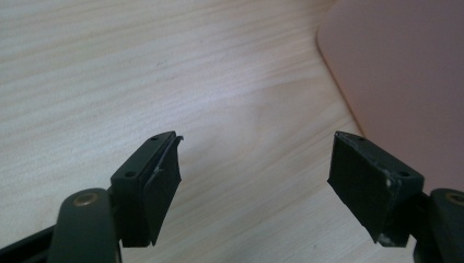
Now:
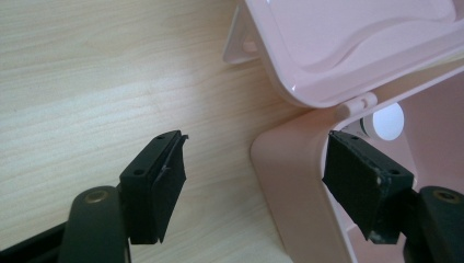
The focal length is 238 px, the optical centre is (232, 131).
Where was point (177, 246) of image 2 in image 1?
[229, 182]
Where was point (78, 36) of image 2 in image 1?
out of view
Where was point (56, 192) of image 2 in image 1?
[34, 97]
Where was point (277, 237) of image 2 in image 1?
hidden
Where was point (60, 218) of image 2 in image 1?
[43, 138]
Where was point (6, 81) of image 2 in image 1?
out of view
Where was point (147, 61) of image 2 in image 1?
out of view
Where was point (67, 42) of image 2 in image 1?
out of view
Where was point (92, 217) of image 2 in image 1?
on the gripper
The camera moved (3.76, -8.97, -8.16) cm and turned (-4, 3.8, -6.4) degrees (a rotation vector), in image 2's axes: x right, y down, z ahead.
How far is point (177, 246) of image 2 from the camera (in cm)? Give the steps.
In image 1: (229, 182)
Lens distortion: small
Corrected for the turn = (229, 182) rotated by (4, -3.8, 6.4) degrees = (209, 164)
Parallax in y = 164 - 246 = -82 px
Pixels from centre = 164 - 131 = 33 px
Depth = (focal length · move down - pixels from centre · move ahead) / parallax = (238 · (-8.97) - 33 · (-8.16)) / (-82) = (-2134.86 - (-269.28)) / (-82) = -1865.58 / (-82) = 22.8 cm
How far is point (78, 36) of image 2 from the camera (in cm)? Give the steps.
In image 1: out of view, so can't triangulate
Depth by eye ≈ 20.5 cm
